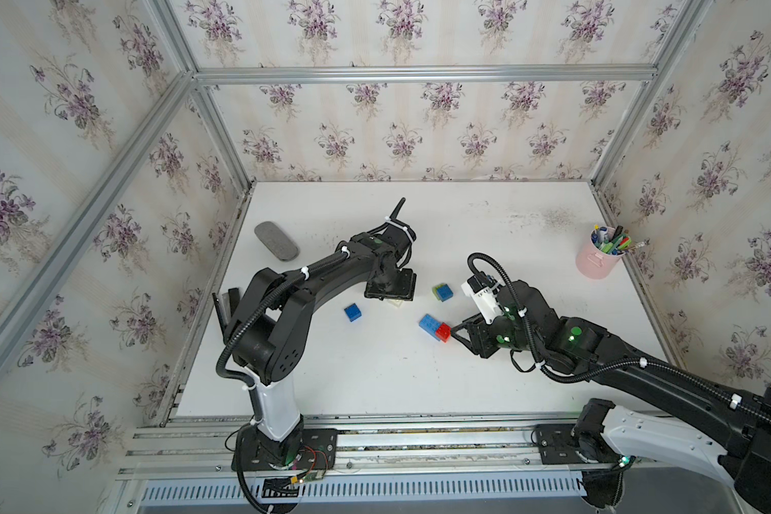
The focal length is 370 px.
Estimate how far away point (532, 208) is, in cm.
115.7
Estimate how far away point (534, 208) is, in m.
1.153
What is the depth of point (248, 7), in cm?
85.5
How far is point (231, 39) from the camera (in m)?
0.902
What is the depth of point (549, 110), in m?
1.077
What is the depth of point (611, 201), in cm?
121.9
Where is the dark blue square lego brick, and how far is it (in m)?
(444, 291), 0.931 m
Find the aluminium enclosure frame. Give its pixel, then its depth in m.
(14, 328), 0.504 m
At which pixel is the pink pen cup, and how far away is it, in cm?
(592, 263), 94.7 cm
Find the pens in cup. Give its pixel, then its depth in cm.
(606, 238), 96.4 cm
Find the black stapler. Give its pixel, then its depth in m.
(227, 304), 0.914 m
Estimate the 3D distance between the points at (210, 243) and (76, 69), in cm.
53.3
